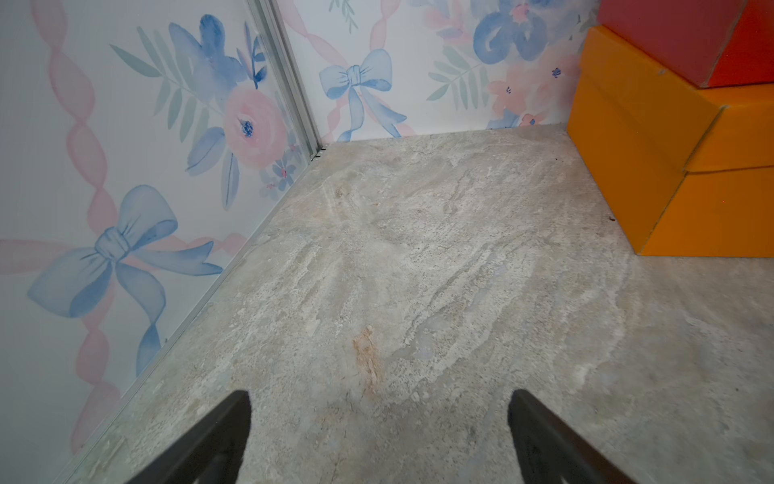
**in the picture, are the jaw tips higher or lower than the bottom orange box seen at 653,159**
lower

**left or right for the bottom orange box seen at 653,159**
right

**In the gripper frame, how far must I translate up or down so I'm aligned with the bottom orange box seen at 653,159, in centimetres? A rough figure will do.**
up by 5

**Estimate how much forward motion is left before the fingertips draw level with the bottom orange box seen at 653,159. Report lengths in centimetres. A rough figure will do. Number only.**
16

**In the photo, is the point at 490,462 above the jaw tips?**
no

